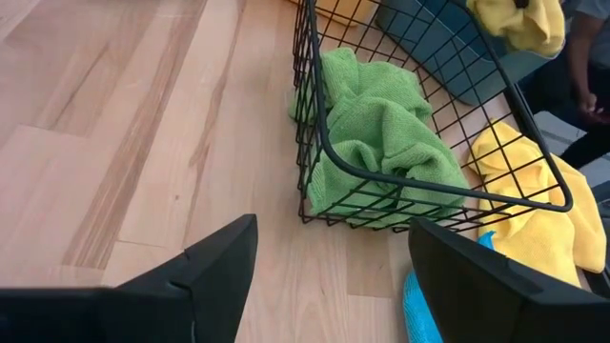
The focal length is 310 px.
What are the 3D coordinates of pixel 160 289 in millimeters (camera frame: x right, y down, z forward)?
(-27, 21, 56)

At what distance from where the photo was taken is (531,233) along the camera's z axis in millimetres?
346

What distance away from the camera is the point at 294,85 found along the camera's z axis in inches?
14.48

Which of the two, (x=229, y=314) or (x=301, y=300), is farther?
(x=301, y=300)

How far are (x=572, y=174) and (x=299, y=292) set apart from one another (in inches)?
16.80

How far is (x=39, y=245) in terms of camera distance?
20.3 cm

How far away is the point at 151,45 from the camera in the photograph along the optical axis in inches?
12.61

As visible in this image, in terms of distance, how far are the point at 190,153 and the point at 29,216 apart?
0.12 metres

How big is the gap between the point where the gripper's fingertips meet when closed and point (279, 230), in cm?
16.8

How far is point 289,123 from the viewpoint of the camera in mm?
336

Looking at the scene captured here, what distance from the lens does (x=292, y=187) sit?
297mm

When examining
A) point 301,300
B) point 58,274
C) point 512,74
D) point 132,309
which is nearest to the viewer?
point 132,309

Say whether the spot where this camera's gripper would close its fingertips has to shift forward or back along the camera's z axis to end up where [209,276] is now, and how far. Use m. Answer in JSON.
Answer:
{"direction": "back", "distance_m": 0.045}

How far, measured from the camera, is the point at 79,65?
0.28 metres

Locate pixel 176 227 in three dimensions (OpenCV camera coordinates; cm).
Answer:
(-10.2, 4.2, 24.0)

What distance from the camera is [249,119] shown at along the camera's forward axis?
31.8 centimetres

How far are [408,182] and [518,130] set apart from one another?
1.507 ft

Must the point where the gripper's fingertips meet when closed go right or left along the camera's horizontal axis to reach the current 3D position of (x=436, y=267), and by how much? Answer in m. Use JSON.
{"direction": "right", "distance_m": 0.026}

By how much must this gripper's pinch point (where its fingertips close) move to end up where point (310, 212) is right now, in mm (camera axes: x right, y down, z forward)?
(-7, 19, 180)

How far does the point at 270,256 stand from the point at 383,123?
155 mm

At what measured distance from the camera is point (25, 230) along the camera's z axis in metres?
0.20

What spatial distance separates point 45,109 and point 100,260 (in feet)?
0.45

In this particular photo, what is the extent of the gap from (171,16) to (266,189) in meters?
0.24

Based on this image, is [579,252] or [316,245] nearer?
[316,245]

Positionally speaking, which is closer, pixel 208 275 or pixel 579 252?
pixel 208 275

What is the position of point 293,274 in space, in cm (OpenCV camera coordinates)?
(-1.1, 8.5, 25.6)

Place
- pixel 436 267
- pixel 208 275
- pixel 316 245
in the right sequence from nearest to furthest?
pixel 208 275
pixel 436 267
pixel 316 245
